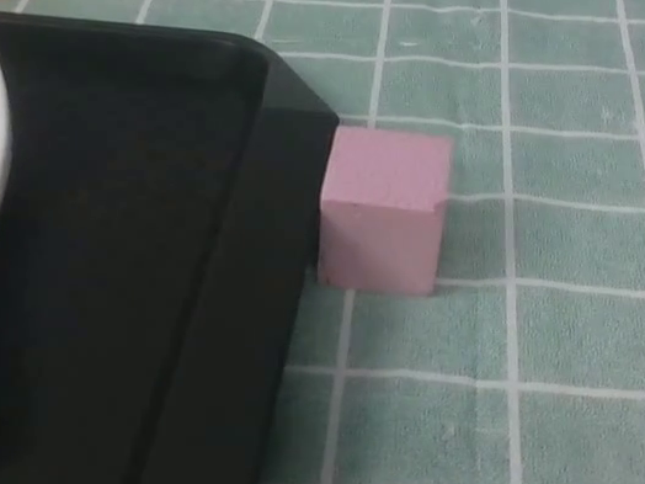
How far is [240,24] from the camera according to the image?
42.6 cm

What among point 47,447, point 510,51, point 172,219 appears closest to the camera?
point 47,447

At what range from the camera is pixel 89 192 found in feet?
1.134

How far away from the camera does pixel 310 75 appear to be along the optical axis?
0.400 meters

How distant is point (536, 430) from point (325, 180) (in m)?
0.089

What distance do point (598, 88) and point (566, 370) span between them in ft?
0.454

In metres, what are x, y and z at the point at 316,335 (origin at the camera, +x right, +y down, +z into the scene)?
(-0.002, 0.026, 0.308)

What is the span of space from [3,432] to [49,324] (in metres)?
0.037

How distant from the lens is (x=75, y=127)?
1.217ft

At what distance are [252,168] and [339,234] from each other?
0.035 m

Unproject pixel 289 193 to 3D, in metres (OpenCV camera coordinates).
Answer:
(-0.009, -0.014, 0.317)

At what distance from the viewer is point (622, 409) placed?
0.289 metres

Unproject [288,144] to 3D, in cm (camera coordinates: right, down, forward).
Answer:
(-1.0, -2.9, 33.5)

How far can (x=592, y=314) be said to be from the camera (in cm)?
31.5

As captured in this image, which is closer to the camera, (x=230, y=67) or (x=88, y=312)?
(x=88, y=312)

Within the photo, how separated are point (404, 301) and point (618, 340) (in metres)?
0.060

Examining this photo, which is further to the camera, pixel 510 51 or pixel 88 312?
pixel 510 51

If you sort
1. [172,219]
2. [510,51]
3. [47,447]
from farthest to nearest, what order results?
[510,51] > [172,219] > [47,447]

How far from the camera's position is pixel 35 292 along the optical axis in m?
0.314

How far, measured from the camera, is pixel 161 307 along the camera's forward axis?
0.310 m

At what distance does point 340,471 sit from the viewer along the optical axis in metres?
0.274

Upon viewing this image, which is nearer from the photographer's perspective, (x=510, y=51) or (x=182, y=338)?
(x=182, y=338)

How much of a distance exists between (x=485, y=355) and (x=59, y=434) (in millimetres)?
114
